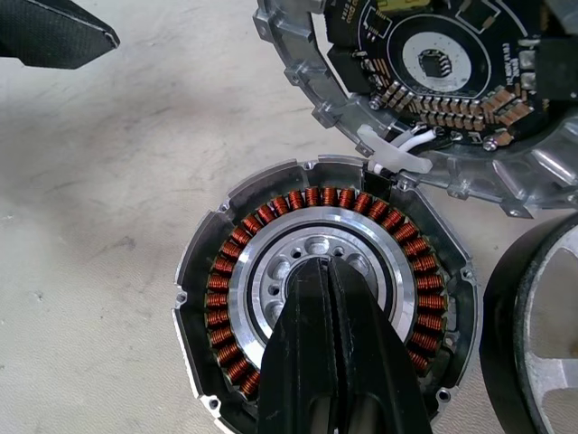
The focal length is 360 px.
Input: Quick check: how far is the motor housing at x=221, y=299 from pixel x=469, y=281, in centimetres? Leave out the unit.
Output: 7.7
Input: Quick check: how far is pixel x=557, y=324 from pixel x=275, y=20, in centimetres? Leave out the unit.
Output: 12.9
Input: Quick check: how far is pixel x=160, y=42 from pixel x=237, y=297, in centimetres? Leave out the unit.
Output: 19.6
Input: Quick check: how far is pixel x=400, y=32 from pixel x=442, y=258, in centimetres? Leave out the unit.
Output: 6.9
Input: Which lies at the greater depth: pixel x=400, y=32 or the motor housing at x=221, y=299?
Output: motor housing at x=221, y=299
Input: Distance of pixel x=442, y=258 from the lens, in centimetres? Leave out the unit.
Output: 11.3
